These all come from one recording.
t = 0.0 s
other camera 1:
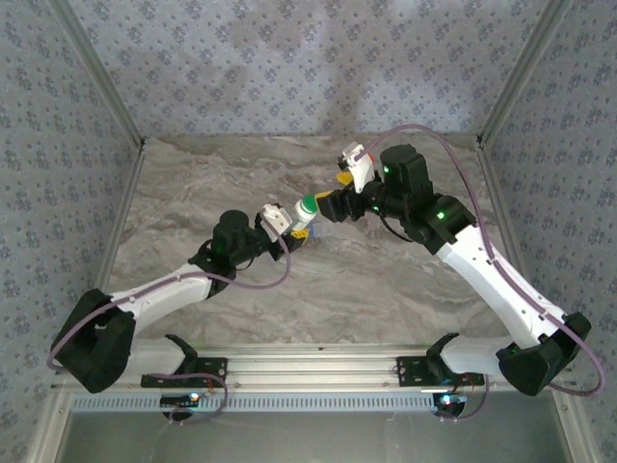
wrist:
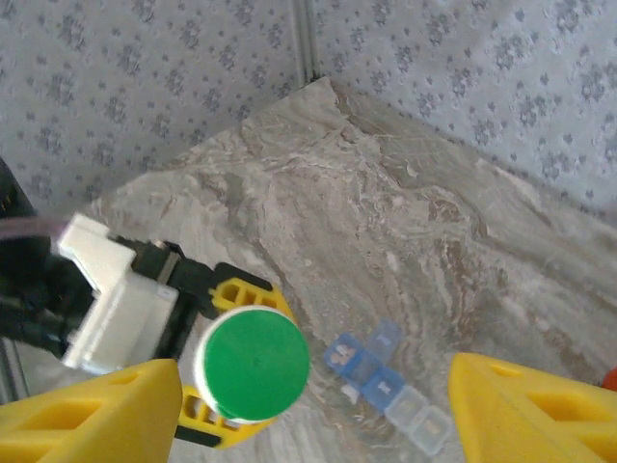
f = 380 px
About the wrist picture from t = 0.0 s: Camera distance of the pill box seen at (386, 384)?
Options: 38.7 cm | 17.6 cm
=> 38.7 cm
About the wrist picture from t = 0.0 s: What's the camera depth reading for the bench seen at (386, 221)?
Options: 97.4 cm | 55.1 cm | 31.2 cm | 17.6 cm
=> 55.1 cm
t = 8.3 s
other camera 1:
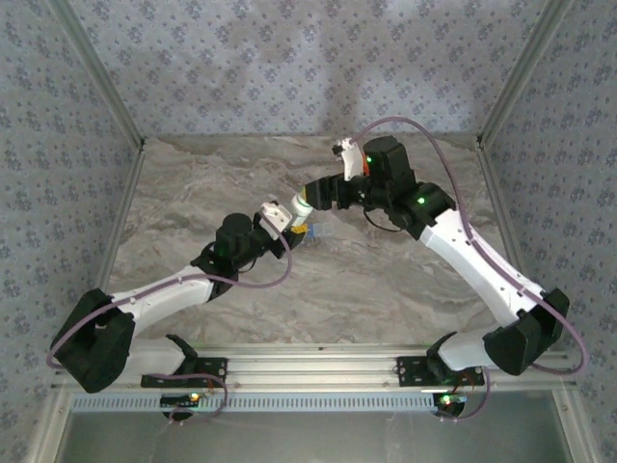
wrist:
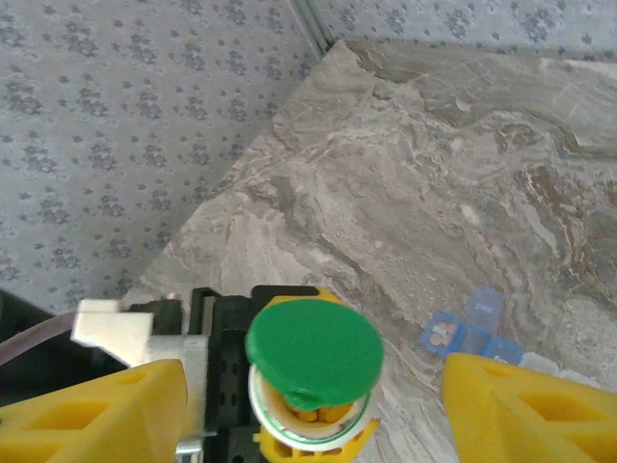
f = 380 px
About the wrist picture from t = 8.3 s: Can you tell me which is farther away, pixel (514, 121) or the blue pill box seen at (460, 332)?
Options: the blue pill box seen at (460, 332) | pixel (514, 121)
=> pixel (514, 121)
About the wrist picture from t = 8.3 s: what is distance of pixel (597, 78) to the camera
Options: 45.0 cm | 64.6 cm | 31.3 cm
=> 45.0 cm
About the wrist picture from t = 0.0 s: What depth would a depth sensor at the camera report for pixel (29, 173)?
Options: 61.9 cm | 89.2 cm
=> 61.9 cm
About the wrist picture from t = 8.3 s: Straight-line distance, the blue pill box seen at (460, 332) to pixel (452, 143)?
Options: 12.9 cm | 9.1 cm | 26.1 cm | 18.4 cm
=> 26.1 cm
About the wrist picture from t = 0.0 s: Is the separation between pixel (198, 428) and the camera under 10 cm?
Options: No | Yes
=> No
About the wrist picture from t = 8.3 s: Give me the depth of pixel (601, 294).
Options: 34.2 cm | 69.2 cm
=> 34.2 cm
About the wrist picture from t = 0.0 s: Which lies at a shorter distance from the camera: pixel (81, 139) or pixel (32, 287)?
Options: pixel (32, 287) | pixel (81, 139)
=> pixel (32, 287)
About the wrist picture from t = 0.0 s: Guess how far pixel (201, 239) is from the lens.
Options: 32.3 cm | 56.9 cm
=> 56.9 cm
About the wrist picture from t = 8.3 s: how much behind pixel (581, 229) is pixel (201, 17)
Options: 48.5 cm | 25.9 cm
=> 25.9 cm
